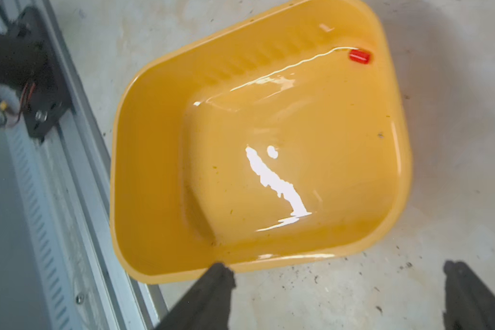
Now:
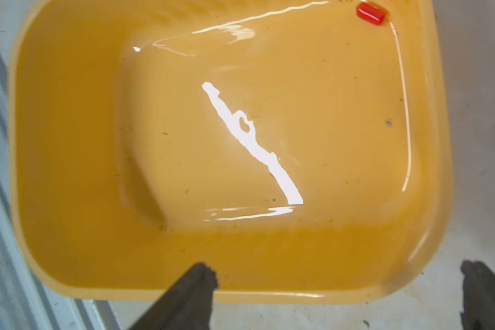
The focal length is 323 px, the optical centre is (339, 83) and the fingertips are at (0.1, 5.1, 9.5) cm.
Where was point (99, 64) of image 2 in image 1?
[169, 119]
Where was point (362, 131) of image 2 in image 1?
[360, 144]
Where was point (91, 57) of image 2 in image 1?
[163, 114]
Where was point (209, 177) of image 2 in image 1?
[247, 198]
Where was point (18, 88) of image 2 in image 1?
[117, 140]
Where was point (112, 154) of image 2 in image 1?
[176, 188]
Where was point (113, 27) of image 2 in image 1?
[179, 91]
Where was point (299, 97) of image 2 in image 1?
[312, 125]
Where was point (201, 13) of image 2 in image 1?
[239, 73]
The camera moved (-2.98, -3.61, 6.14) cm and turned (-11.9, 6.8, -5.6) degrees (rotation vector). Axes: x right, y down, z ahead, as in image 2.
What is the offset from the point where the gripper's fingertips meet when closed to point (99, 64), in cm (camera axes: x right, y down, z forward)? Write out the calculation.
Match in image 1: (169, 119)
Lens distortion: small, but non-square pixels can throw off triangulation
Estimated depth ~ 23.5 cm
Right of the camera = (x - centre x) * depth / focal length = (99 - 339) * 23.5 / 323 = -17.5 cm
Down from the camera = (y - centre y) * depth / focal length = (64 - 83) * 23.5 / 323 = -1.4 cm
From the fingertips = (right, down, depth) - fingertips = (-17.5, -1.4, 23.5) - (0.1, 5.1, 9.5) = (-17.6, -6.5, 14.0) cm
Is that point where the fingertips would close? no
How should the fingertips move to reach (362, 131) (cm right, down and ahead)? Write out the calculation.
Match in image 1: (360, 144)
Lens distortion: small
Corrected for the turn = (360, 144) rotated by (11.9, -6.8, 5.6) degrees = (319, 76)
Shift in y = 76 - 131 = -55 px
Pixels from centre = 76 - 83 = -7 px
Depth = (focal length * move down - pixels from centre * move ahead) / shift = (323 * (-3.61) - (-7) * 6.14) / (-55) = (-1166.03 - (-42.98)) / (-55) = -1123.05 / (-55) = 20.4 cm
Right of the camera ~ 1.5 cm
Down from the camera ~ 2.8 cm
From the fingertips = (right, down, depth) - fingertips = (1.5, 2.8, 20.4) - (0.1, 5.1, 9.5) = (1.4, -2.3, 10.9) cm
Is that point where the fingertips would close? no
